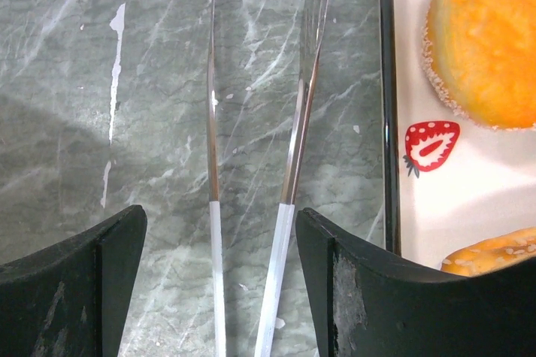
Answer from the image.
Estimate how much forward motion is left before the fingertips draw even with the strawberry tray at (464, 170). About 0.048 m, forward only.
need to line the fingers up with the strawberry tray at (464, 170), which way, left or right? Hmm, right.
